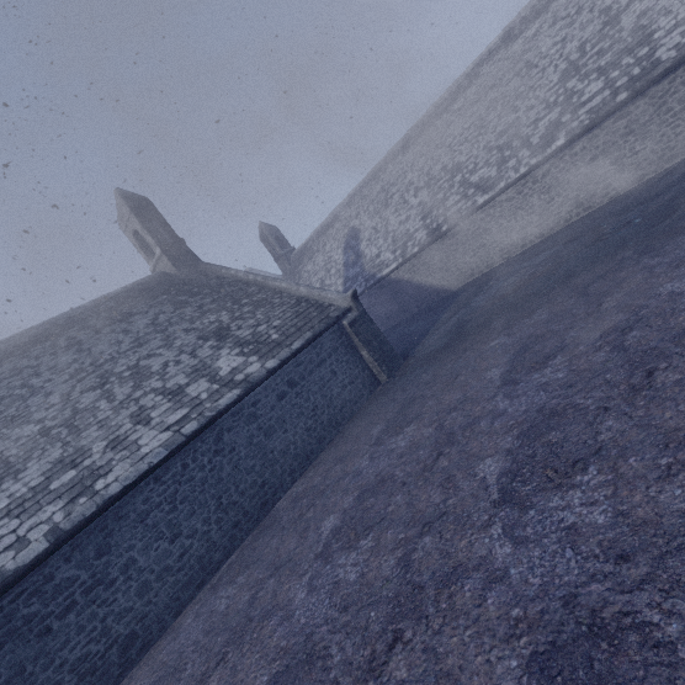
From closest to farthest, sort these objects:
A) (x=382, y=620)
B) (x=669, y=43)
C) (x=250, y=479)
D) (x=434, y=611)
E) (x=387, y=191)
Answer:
(x=434, y=611)
(x=382, y=620)
(x=250, y=479)
(x=669, y=43)
(x=387, y=191)

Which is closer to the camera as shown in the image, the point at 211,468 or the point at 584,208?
the point at 211,468

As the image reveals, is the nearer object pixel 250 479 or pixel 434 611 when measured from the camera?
pixel 434 611

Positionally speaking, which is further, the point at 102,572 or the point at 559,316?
the point at 559,316

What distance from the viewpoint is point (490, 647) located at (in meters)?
3.45

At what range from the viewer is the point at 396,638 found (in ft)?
13.6

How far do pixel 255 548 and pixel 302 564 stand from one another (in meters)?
2.34

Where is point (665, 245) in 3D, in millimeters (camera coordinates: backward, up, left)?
(-8789, 2068, -6949)

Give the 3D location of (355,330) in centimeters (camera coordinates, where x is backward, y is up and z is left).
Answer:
(-1385, 40, -44)

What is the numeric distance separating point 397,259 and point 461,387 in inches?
584

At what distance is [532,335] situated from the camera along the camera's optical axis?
912 cm

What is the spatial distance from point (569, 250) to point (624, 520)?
11.9 m

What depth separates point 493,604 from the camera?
150 inches

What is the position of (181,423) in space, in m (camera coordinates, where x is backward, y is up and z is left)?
(-9.69, -2.03, 4.03)

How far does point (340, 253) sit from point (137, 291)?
50.9 ft

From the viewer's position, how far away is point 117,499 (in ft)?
26.3

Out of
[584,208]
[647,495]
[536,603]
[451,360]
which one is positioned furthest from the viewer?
[584,208]

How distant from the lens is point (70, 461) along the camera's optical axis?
8.76 m

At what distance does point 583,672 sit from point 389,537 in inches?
124

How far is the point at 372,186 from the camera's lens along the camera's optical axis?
27.4 m

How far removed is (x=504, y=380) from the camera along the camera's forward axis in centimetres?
804

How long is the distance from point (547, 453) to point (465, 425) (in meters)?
2.19

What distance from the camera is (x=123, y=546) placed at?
7909 mm
